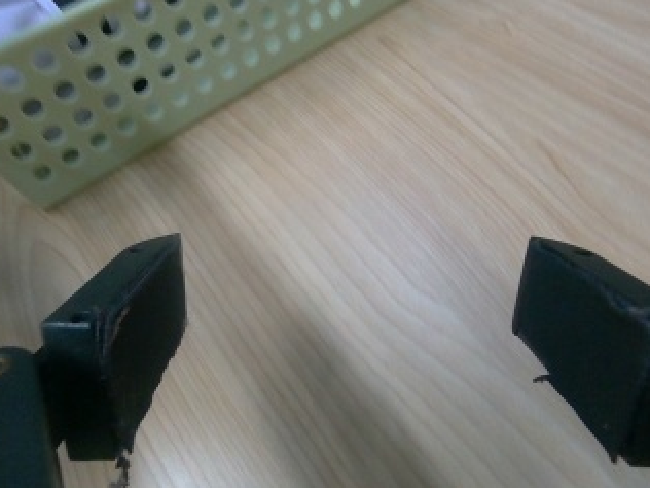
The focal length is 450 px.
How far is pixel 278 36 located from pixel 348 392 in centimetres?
18.6

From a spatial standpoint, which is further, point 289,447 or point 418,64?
point 418,64

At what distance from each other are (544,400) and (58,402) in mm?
153

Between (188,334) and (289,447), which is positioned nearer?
(289,447)

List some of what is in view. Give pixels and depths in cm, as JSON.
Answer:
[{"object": "basket wall", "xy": [182, 66], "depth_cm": 21.3}]

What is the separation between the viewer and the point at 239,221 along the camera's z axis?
8.20 inches

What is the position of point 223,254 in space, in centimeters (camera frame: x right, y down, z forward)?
(-4.6, 0.5, 19.9)

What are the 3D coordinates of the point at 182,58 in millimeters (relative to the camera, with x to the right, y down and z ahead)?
(-68, -89, 210)

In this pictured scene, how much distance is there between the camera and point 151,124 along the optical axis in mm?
224

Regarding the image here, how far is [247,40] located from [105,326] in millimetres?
203

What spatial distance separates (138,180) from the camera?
22.5cm

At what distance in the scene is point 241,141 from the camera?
0.771 ft

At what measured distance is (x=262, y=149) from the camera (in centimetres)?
23.1

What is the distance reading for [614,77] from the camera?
24.1cm

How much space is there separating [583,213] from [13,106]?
0.794ft

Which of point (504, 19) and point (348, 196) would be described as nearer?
point (348, 196)

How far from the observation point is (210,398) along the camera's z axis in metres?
0.167

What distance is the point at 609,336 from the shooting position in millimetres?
73
